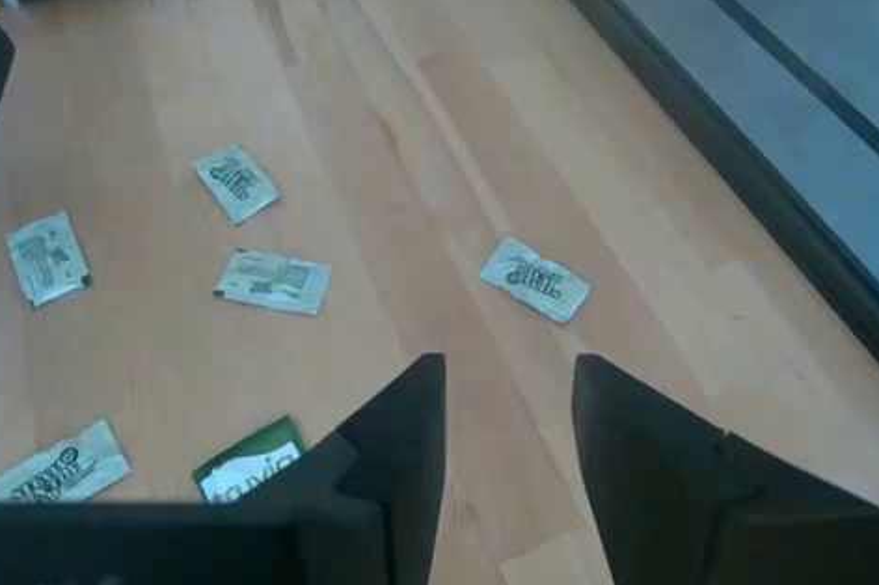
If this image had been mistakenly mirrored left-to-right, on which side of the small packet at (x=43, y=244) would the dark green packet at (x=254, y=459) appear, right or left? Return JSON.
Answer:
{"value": "left"}
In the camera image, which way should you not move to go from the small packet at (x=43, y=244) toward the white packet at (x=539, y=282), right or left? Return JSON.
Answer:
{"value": "left"}
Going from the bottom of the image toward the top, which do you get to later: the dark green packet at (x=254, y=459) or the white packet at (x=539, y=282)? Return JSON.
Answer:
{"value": "the white packet"}
